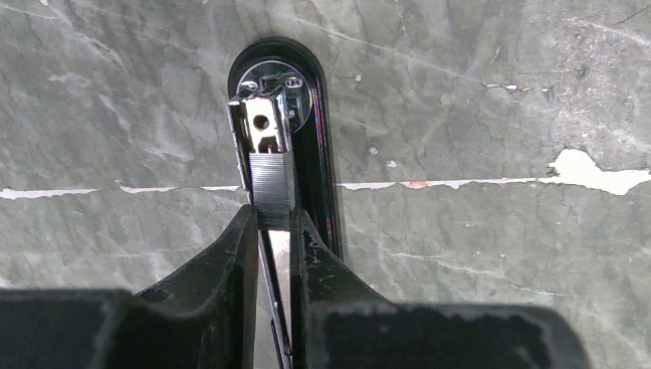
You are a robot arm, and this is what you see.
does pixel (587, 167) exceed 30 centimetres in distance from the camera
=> no
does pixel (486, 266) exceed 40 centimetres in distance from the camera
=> no
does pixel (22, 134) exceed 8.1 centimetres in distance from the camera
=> yes
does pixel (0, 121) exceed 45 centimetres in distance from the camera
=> no
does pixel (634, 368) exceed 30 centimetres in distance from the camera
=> no
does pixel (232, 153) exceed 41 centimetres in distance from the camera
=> no
